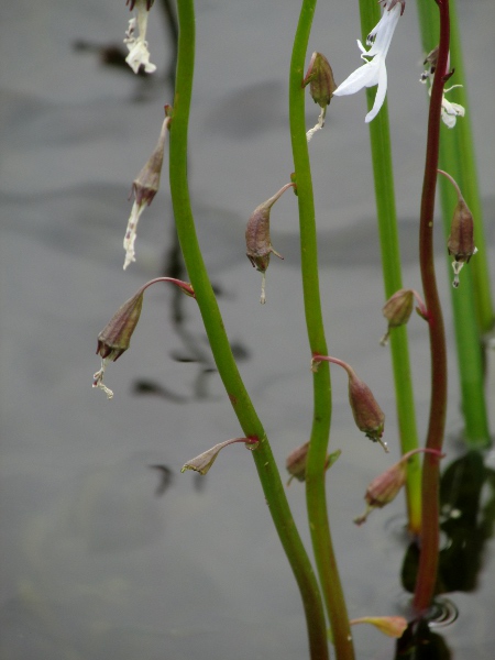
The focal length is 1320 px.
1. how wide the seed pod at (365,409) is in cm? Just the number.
0.4
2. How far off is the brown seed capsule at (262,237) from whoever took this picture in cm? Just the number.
20.7
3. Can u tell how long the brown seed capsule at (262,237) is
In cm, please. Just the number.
1.9
